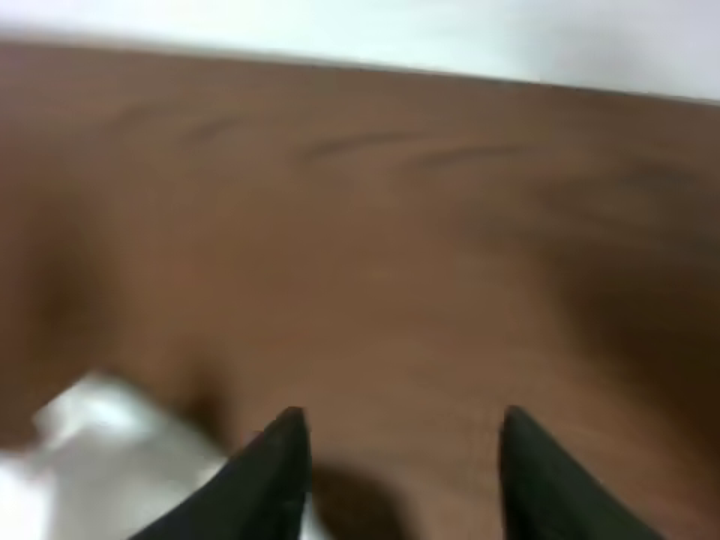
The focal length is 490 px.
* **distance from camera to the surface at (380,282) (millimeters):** 348
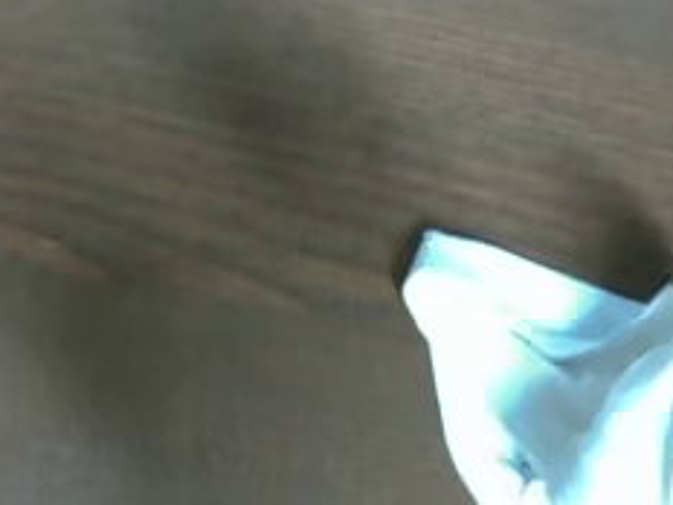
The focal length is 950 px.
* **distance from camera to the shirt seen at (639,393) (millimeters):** 278
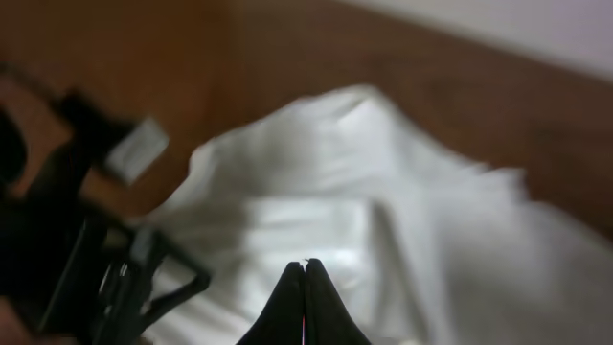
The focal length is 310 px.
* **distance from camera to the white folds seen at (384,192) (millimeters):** 274
